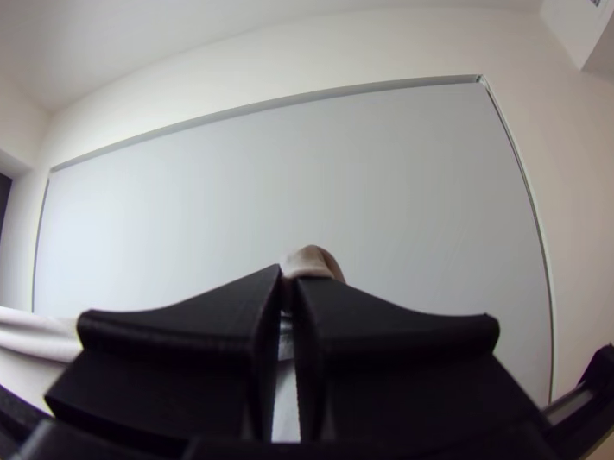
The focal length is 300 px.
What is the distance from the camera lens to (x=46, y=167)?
95.8 centimetres

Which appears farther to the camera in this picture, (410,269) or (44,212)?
(44,212)

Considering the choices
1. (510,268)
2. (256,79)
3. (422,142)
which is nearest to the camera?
(510,268)

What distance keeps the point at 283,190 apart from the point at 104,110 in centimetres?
90.1

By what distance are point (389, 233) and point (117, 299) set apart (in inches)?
30.72

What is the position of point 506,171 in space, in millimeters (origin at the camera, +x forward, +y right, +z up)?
(642, 529, 136)

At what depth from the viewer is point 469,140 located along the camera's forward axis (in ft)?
2.226

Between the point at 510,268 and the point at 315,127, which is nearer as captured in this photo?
the point at 510,268

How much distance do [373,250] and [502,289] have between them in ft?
1.113

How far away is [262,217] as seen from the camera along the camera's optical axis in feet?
2.391

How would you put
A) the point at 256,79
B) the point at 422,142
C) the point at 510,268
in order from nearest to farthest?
the point at 510,268
the point at 422,142
the point at 256,79

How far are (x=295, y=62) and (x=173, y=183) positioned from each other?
1.753 feet

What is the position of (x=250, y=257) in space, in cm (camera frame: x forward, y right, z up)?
(70.8, -13.7, -6.8)

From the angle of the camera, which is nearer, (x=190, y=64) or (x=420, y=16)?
(x=420, y=16)

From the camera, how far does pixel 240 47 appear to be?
89.1cm

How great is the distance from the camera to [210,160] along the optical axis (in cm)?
79.6

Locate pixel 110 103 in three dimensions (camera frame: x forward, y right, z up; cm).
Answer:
(95.8, -81.9, 50.7)

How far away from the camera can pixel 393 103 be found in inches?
29.22

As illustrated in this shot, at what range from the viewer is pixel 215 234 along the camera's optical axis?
73.9 cm

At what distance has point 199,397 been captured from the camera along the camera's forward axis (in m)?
0.035

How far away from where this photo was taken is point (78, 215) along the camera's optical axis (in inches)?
33.27

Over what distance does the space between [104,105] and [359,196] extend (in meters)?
1.108

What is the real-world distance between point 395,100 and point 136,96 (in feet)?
3.112
